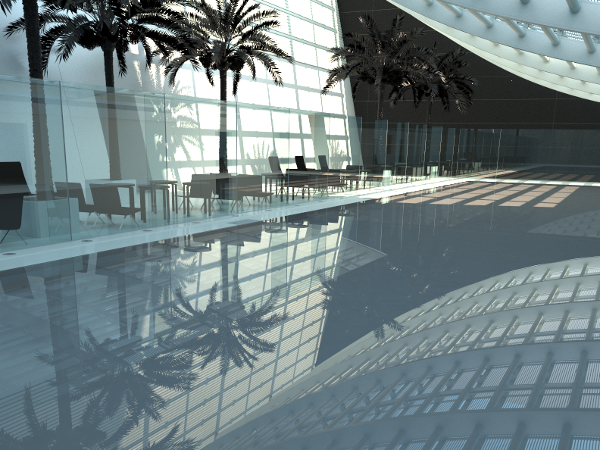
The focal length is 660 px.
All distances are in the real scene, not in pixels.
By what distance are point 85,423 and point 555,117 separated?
36850 millimetres

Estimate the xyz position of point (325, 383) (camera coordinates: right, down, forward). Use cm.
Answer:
(20, 121, 497)

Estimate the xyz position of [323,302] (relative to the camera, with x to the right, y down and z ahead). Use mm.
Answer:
(279, 900, 7657)

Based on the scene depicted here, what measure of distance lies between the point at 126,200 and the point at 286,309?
670 centimetres

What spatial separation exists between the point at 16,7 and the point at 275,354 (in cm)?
1713

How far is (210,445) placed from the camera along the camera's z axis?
3846mm

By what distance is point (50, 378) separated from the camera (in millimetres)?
4944

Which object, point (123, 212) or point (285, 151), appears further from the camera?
point (285, 151)

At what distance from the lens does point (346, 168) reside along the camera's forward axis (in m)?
23.2

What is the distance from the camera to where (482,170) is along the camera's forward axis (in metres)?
37.6

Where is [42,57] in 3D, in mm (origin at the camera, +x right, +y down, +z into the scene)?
(-6465, -4145, 17430)

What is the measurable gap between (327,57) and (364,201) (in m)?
19.2

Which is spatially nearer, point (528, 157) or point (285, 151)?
point (285, 151)

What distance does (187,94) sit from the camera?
26.1m

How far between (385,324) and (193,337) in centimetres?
199

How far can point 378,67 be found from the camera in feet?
93.9

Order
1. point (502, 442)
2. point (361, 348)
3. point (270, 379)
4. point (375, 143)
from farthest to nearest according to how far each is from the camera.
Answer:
point (375, 143)
point (361, 348)
point (270, 379)
point (502, 442)

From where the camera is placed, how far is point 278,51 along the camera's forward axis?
23447 mm

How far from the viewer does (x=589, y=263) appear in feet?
35.4

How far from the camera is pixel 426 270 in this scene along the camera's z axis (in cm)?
982

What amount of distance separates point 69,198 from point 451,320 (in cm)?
744

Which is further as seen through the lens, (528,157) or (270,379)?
(528,157)

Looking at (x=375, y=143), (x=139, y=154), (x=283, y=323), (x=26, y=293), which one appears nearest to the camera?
(x=283, y=323)
